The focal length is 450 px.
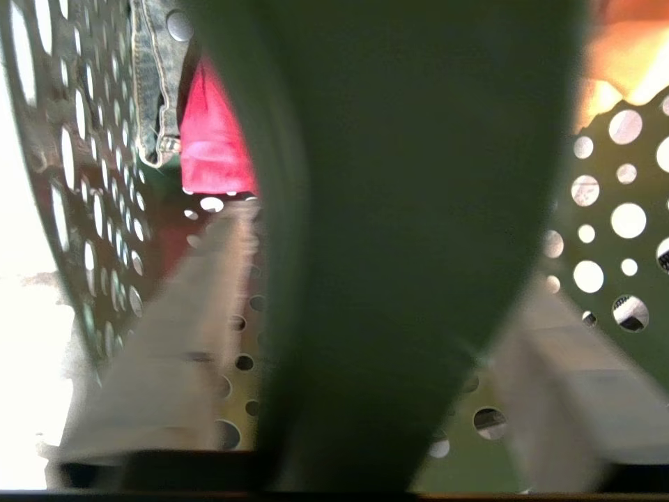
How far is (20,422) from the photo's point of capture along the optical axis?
1.710 ft

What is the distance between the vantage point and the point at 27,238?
16.10 inches

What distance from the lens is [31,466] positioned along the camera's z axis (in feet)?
1.858

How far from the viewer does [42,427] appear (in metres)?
0.537

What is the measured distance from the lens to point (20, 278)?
42.7 centimetres

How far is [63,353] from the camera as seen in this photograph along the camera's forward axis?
0.493m

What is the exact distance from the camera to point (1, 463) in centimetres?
54.4
